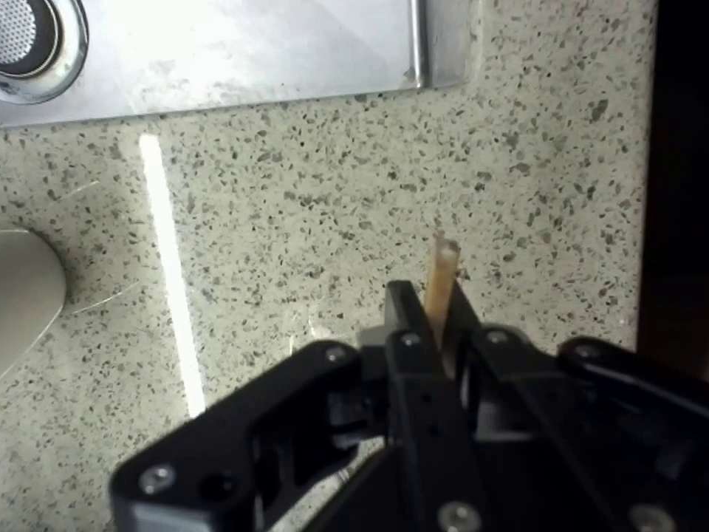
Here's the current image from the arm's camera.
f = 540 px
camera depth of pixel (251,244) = 29.4 cm
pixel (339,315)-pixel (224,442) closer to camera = pixel (224,442)
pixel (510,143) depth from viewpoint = 28.2 cm
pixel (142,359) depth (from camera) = 31.2 cm
